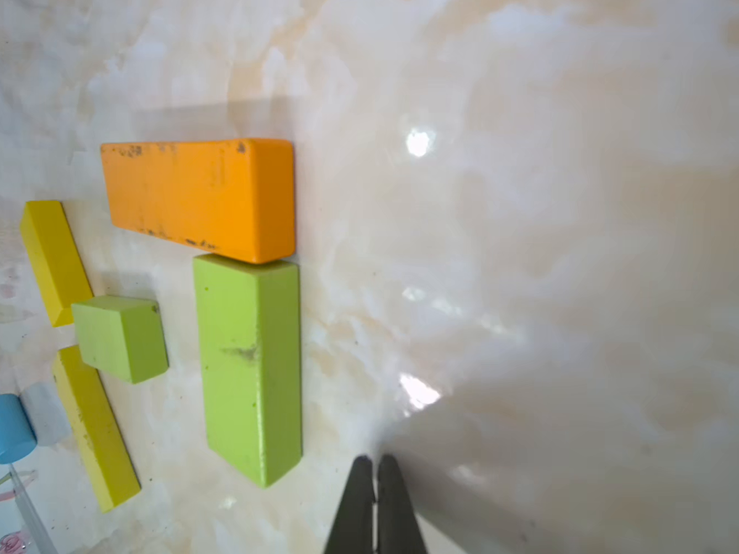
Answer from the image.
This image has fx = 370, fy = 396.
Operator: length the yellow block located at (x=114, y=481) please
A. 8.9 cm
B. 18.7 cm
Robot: A
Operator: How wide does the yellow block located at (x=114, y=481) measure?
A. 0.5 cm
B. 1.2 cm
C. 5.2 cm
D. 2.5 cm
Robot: D
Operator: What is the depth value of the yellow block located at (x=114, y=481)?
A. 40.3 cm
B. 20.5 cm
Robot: B
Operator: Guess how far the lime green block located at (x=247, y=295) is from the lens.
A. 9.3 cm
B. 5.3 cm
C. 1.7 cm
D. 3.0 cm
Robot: A
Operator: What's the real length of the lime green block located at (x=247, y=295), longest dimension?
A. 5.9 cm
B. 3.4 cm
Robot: A
